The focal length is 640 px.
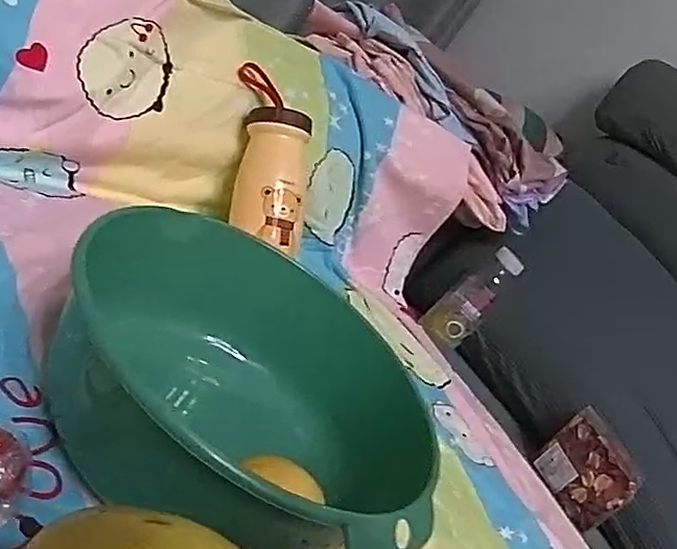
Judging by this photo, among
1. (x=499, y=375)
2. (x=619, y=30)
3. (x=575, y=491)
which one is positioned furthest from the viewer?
(x=619, y=30)

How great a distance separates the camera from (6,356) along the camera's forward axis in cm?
28.6

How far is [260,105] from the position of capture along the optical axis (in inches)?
24.60

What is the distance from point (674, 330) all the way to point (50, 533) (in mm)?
959

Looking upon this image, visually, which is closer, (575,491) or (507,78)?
(575,491)

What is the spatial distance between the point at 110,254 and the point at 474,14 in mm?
1459

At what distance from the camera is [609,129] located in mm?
1133

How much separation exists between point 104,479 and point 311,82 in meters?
0.55

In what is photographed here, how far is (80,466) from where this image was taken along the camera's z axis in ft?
0.80

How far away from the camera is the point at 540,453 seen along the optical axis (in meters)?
0.77

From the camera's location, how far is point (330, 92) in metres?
0.73

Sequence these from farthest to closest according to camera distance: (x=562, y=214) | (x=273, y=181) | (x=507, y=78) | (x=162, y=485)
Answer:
1. (x=507, y=78)
2. (x=562, y=214)
3. (x=273, y=181)
4. (x=162, y=485)

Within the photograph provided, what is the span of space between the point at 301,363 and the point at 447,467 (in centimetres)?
19.3

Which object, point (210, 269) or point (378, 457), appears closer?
point (378, 457)

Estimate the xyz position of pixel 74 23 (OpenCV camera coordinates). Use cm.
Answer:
(-20.1, -21.8, 47.3)

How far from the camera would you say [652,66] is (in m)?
1.16

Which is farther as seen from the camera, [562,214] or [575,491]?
[562,214]

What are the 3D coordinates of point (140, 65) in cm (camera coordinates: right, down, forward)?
(-15.7, -18.5, 51.3)

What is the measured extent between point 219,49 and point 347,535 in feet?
1.62

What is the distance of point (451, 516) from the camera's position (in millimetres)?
449

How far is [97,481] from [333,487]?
0.16 metres

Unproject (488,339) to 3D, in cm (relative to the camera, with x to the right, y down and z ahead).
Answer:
(21.4, 8.4, 89.1)

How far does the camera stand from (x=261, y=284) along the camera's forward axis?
1.300 feet
